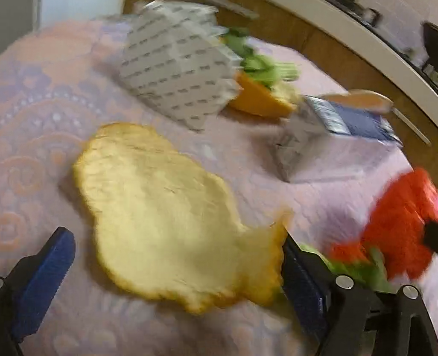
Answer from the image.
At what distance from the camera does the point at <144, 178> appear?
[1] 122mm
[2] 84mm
[1]
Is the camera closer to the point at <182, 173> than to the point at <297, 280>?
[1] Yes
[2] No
[2]
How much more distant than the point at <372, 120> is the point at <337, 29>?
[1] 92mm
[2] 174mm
[2]
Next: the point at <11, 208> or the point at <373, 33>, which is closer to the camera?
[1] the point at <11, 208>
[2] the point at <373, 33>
[1]
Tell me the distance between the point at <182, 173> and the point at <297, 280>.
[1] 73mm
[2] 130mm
[1]
